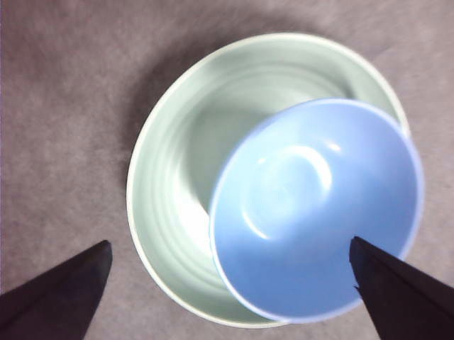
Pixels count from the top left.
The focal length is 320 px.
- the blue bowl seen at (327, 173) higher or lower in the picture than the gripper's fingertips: higher
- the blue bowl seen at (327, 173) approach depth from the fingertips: 11.7 centimeters
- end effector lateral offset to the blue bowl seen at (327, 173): 6.9 centimeters to the right
